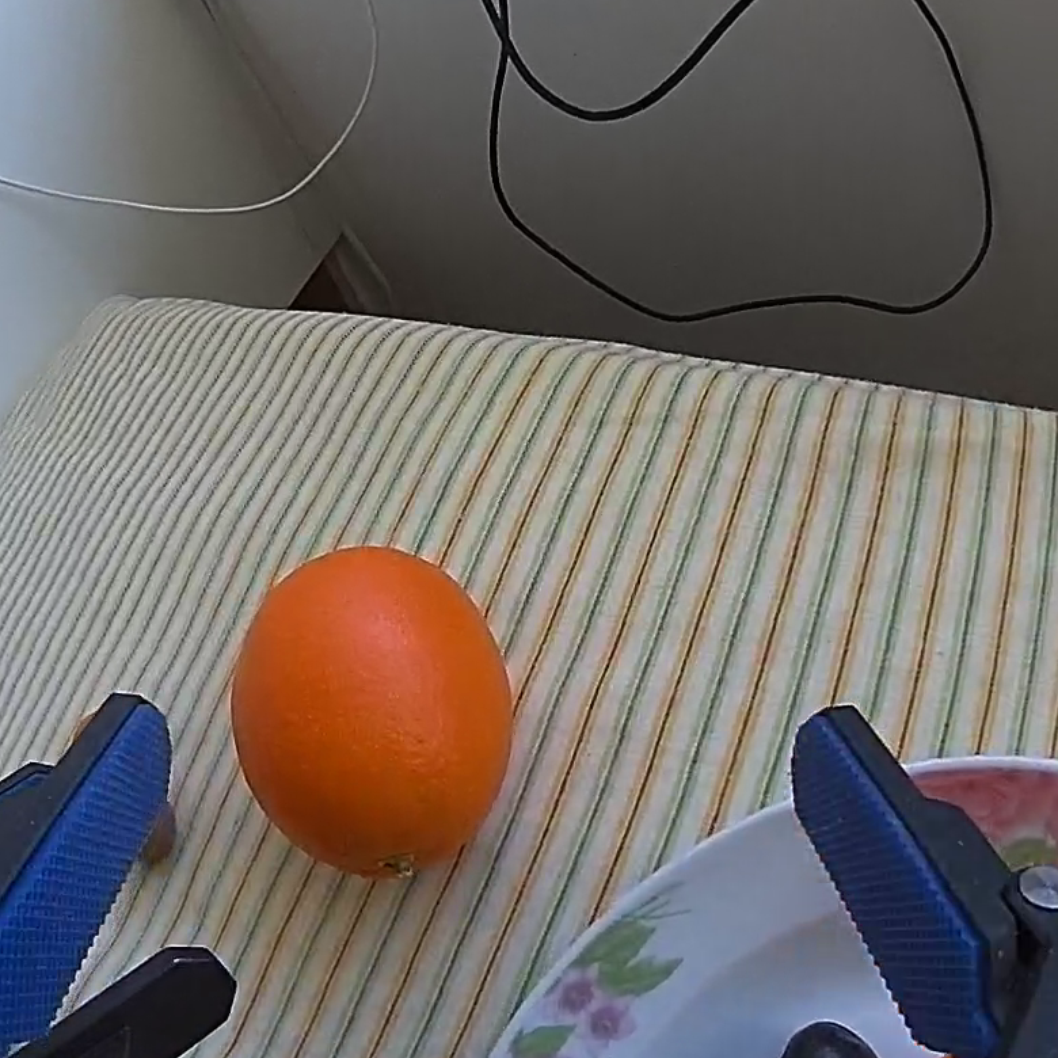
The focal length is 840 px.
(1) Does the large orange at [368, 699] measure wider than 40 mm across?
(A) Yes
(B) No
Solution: A
